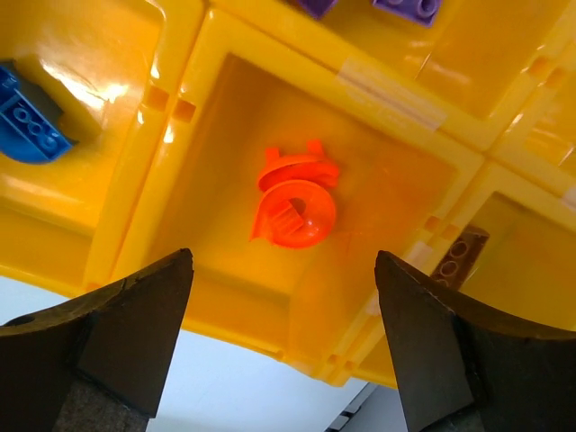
In pixel coordinates with the origin at the top-left and y increasing downward, which has the smaller y value: the brown brick near (457, 256) or the blue brick near (27, 112)? -> the blue brick
After a left-right flip of the image, is the brown brick near (457, 256) to the right or left of the blue brick near (27, 112)? -> left
Tap the blue brick near (27, 112) on its side farthest from the brown brick near (457, 256). Does it scoot left or right as the camera sees it? -> right
